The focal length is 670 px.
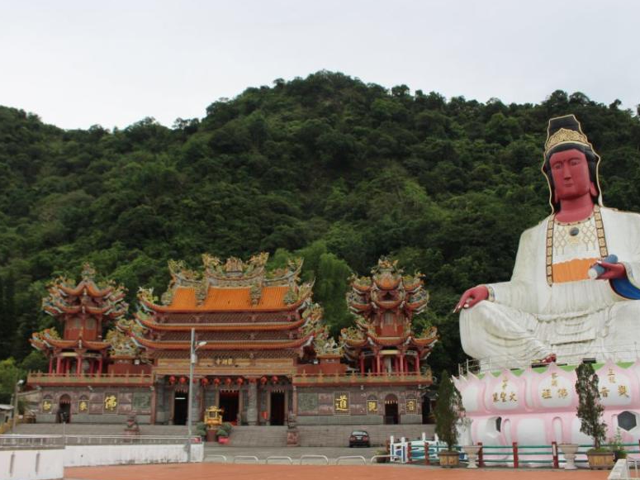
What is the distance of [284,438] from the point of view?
30348mm

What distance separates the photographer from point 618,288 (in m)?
20.9

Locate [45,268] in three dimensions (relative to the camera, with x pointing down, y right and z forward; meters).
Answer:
(2.70, -25.71, 63.83)

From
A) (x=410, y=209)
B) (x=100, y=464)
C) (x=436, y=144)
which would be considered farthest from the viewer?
(x=436, y=144)

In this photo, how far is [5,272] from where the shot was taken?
60967 millimetres

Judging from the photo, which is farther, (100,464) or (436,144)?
(436,144)

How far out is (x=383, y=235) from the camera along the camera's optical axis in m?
59.1

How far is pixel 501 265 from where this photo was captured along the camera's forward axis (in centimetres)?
4994

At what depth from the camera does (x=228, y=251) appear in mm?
63269

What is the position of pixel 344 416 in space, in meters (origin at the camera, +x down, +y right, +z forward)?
(8.65, 1.22, 33.00)

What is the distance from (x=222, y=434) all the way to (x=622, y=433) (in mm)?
18222

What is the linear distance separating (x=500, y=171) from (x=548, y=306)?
52.4 m

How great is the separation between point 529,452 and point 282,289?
69.4 ft

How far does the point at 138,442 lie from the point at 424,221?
39079mm

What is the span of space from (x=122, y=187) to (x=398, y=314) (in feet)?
150

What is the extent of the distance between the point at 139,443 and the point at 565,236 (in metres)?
16.1

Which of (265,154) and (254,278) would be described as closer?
(254,278)

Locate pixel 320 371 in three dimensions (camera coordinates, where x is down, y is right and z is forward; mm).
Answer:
(6643, 6, 34141)

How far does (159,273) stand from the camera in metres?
56.8

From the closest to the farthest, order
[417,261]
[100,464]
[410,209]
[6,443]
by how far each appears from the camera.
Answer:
[6,443] → [100,464] → [417,261] → [410,209]

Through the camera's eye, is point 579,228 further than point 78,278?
No

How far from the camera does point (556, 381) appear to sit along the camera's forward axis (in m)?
18.6

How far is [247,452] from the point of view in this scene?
25.9 metres
